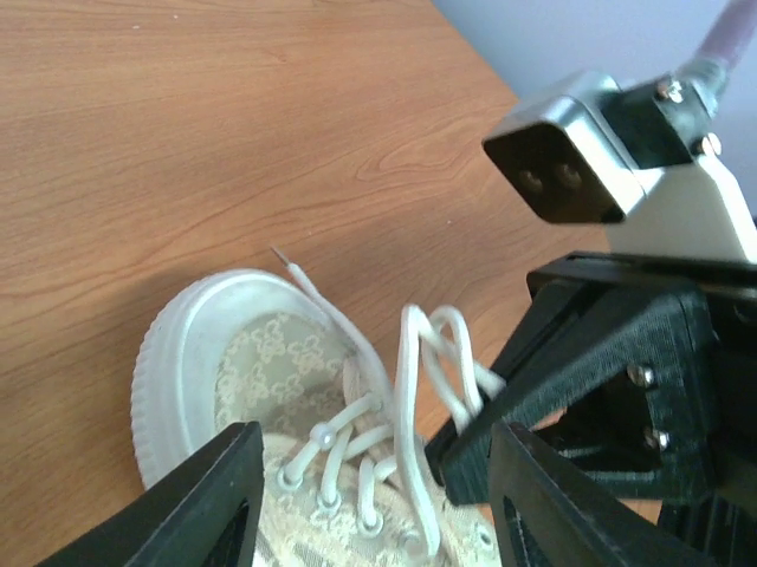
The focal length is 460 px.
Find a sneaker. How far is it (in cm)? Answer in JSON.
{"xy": [245, 347], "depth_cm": 18.0}
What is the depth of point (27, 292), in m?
0.20
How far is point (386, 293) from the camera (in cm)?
29.5
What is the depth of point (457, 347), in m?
0.14
